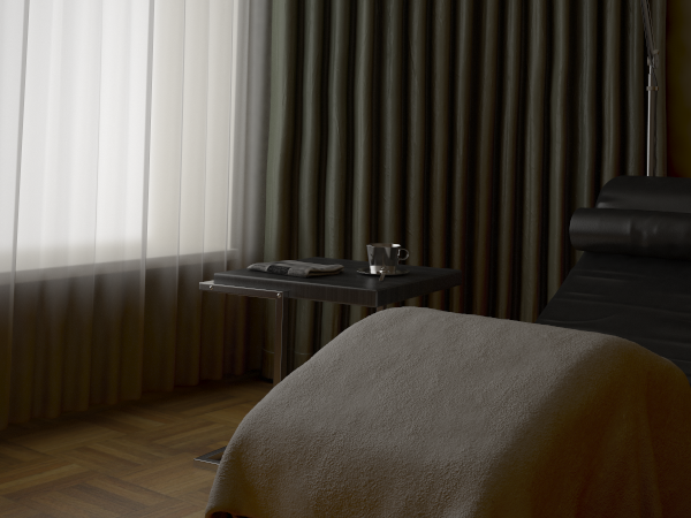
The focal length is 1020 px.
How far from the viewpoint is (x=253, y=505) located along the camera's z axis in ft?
6.58

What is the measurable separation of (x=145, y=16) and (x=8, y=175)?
691mm

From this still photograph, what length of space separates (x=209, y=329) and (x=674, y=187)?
5.52 feet

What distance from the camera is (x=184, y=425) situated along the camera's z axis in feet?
10.8

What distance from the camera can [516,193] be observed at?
393cm

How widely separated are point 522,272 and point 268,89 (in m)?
1.20

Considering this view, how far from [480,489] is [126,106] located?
201 centimetres

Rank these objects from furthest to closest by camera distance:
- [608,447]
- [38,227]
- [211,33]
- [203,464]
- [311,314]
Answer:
[311,314]
[211,33]
[38,227]
[203,464]
[608,447]

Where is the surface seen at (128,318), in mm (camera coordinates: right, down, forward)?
(-693, 182, 3405)

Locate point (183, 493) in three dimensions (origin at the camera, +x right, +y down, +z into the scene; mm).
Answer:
(-398, 574, 2698)

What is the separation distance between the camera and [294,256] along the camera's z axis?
3849 millimetres

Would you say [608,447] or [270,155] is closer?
[608,447]

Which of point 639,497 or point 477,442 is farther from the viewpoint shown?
point 639,497

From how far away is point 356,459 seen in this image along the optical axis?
1.87 m

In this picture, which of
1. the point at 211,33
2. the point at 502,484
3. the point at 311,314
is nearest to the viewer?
the point at 502,484

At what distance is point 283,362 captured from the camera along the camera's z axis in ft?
8.98

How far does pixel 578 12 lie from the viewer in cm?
379

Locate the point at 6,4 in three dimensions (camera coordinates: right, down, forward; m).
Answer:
(-0.97, -0.73, 2.93)

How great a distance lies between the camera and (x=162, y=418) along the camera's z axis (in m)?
3.37

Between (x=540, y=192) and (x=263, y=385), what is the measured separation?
49.1 inches

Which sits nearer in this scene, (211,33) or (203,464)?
(203,464)

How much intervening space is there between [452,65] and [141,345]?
1.51 meters

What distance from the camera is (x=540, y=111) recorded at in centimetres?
381
